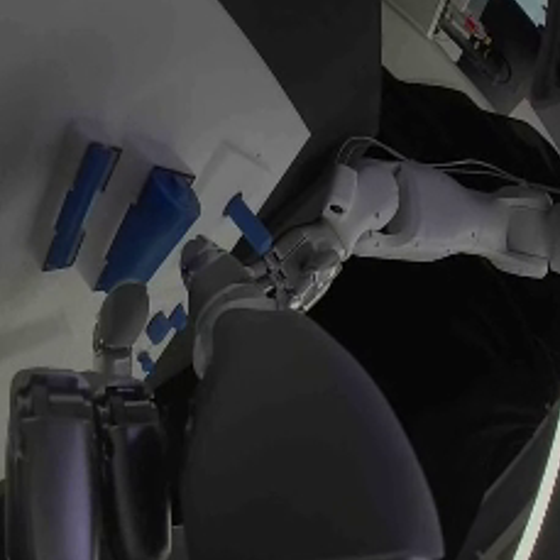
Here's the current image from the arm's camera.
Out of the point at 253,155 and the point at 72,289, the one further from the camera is the point at 253,155.
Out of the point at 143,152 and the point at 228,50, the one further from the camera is the point at 228,50.
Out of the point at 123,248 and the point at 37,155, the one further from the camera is the point at 123,248.
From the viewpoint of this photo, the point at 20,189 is 0.098 meters away.
